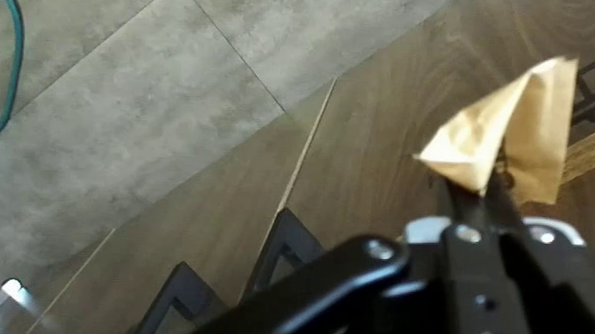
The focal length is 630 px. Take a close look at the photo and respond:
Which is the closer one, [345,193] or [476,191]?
[476,191]

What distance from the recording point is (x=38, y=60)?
110.6cm

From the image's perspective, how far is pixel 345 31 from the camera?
38.25 inches

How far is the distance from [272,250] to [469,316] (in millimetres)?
336

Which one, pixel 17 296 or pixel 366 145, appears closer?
pixel 366 145

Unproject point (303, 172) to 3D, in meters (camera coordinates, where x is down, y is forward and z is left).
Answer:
(0.005, 0.636, -0.006)

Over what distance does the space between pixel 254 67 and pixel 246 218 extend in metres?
0.446

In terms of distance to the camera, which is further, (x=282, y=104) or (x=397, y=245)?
(x=282, y=104)

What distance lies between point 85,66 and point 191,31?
0.203 metres

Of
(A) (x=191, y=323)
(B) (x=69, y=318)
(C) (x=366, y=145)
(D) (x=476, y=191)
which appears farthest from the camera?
(B) (x=69, y=318)

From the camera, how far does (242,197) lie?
714mm

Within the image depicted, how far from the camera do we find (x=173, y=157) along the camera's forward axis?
1137 millimetres

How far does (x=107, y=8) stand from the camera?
1038 mm

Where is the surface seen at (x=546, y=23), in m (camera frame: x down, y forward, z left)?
(-0.123, 0.521, -0.213)

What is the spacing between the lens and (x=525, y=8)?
0.592 meters

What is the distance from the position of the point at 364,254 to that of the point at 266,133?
0.820 metres

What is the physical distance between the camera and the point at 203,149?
1.120m

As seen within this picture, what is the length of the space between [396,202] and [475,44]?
25.0cm

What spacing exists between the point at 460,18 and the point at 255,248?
0.380 m

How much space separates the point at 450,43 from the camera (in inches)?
26.38

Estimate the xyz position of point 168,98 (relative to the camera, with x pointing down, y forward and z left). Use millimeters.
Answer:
(-117, 1087, 217)

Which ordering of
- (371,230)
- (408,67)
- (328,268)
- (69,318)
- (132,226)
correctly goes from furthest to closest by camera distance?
(132,226) → (69,318) → (408,67) → (371,230) → (328,268)

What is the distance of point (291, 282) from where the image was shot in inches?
4.40
